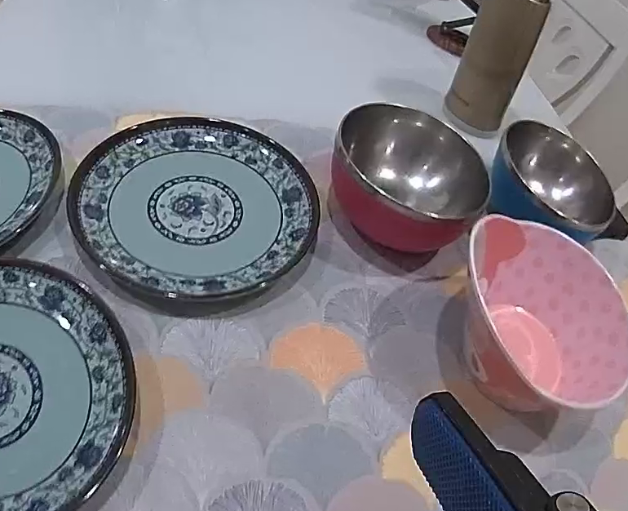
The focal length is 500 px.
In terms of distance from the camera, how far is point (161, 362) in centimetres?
27.2

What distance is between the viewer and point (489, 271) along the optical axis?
0.34 m

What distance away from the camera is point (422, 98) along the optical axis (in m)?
0.55

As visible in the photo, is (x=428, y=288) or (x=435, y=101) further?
(x=435, y=101)

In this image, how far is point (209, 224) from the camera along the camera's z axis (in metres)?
0.34

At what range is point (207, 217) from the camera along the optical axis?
0.34 m

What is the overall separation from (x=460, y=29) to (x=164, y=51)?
1.504 feet

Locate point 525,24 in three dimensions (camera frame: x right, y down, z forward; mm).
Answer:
(216, -216, 421)

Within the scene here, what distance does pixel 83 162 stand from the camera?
0.33 meters

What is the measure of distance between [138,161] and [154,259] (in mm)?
95

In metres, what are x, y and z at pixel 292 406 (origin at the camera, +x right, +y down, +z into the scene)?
(-0.010, 0.085, 0.275)

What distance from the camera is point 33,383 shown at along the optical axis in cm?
23.9

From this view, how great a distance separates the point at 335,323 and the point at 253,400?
75 millimetres

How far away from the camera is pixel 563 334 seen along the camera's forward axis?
1.126ft

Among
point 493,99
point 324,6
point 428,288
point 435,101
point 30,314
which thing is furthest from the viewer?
point 324,6

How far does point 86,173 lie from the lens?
32.8 cm

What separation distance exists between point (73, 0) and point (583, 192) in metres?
0.64

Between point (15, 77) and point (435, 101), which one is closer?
point (15, 77)

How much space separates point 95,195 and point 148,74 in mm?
194

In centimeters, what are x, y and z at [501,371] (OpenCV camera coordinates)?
(10.7, 6.2, 26.3)

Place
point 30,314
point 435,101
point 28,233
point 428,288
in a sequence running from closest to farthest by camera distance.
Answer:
point 30,314
point 28,233
point 428,288
point 435,101

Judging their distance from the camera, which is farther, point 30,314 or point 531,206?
point 531,206

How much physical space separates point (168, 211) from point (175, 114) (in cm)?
12.2
